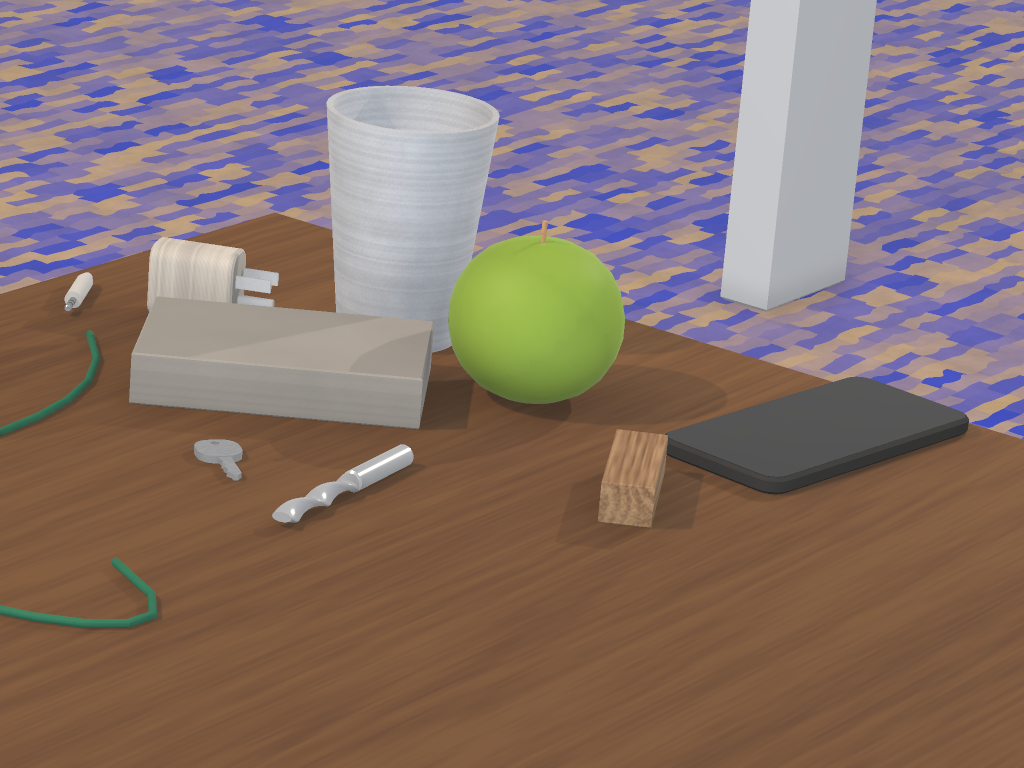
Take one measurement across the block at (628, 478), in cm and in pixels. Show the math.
True size ≈ 2.5 cm
Edges: (604, 475), (661, 482)
Apparent size = √((661 − 604)² + (482 − 475)²) = 57 px
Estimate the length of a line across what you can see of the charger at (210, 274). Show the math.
True size ≈ 6.3 cm
Edges: (149, 274), (278, 274)
Apparent size = 278 − 149 = 129 px
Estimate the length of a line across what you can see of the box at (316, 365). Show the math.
True size ≈ 13.6 cm
Edges: (134, 349), (428, 375)
Apparent size = √((428 − 134)² + (375 − 349)²) = 295 px
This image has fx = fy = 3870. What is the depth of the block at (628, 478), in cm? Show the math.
Distance = focal length × true size ÷ apparent size = 3870 × 2.5 ÷ 57 = 169.7 cm
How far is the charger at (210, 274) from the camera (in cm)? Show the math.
Distance = focal length × true size ÷ apparent size = 3870 × 6.3 ÷ 129 = 189.0 cm
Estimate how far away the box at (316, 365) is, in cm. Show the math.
Distance = focal length × true size ÷ apparent size = 3870 × 13.6 ÷ 295 = 178.4 cm
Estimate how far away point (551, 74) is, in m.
5.552
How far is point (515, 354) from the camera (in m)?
1.784
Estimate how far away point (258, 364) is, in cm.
177.0
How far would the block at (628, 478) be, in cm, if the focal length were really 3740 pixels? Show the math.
Distance = focal length × true size ÷ apparent size = 3740 × 2.5 ÷ 57 = 164.0 cm
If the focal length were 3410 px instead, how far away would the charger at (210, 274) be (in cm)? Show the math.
Distance = focal length × true size ÷ apparent size = 3410 × 6.3 ÷ 129 = 166.5 cm
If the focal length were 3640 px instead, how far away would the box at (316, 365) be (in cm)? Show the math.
Distance = focal length × true size ÷ apparent size = 3640 × 13.6 ÷ 295 = 167.8 cm
